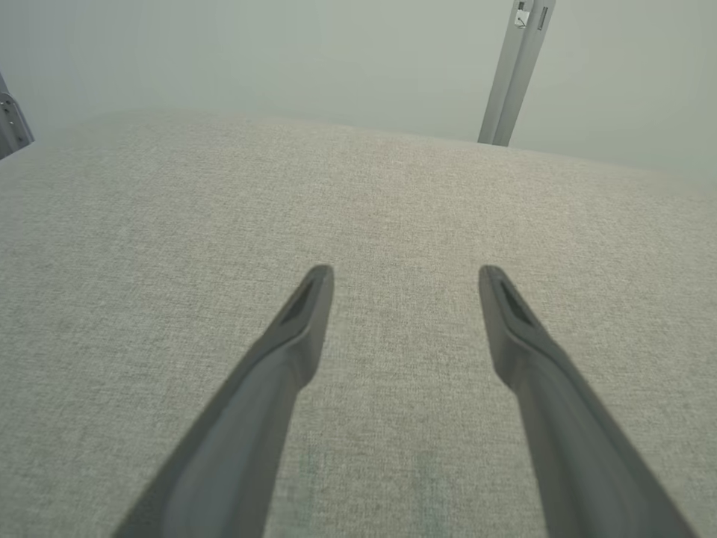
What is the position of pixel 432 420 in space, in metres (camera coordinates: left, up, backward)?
(-0.035, -0.070, -0.169)

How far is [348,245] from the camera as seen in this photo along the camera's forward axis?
0.248 m

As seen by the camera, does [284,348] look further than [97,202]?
No

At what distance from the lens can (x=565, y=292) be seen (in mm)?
223

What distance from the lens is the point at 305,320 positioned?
0.279 ft

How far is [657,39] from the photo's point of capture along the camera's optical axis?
55.7 centimetres

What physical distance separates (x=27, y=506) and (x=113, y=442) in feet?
0.113

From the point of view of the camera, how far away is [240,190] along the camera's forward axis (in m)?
0.293

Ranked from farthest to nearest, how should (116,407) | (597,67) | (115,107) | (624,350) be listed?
1. (115,107)
2. (597,67)
3. (624,350)
4. (116,407)

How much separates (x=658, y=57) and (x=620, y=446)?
83.4 centimetres

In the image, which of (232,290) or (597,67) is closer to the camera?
(232,290)

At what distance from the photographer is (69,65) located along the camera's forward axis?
71.9 centimetres

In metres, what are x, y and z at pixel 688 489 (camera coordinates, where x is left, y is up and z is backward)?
(-0.151, -0.102, -0.148)

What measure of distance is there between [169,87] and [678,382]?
0.877m

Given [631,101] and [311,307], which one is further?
[631,101]

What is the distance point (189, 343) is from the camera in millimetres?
193

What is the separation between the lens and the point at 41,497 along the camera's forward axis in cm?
14.8

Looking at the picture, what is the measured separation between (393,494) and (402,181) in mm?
241

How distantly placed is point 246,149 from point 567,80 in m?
0.621

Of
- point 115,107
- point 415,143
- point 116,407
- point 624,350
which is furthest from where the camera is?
point 115,107

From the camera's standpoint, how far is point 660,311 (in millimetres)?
214

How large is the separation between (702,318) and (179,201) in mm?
372

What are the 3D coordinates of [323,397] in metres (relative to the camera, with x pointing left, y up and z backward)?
(0.015, -0.060, -0.176)
